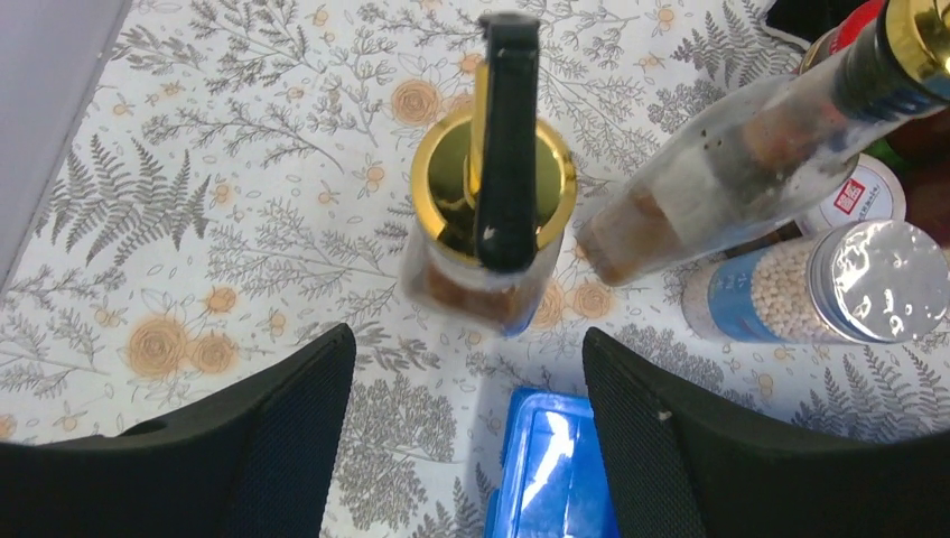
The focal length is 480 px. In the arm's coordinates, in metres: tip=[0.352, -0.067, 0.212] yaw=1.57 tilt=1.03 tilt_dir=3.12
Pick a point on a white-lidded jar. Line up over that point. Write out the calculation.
White-lidded jar: pixel (846, 286)
Going straight down, the gripper lands at: (463, 343)
Offset right in the image ≈ 0.169 m
Offset up in the image ≈ 0.023 m
Image right, in the arm's axes = (cos(yaw), sin(yaw)) = (cos(1.57), sin(1.57)) = (0.001, 1.000)
Image up, in the arm's axes = (-sin(yaw), cos(yaw)) = (-1.000, 0.001)
Move = offset right × image right + offset up × image up = 0.169 × (0.001, 1.000) + 0.023 × (-1.000, 0.001) = (-0.023, 0.169) m
Target = tip + move = (0.352, -0.067) + (-0.023, 0.169) = (0.329, 0.102) m
Distance to move = √((-0.023)² + 0.169²) = 0.171 m
Lined up already (within 0.02 m)? 0.171 ≥ 0.02, so no
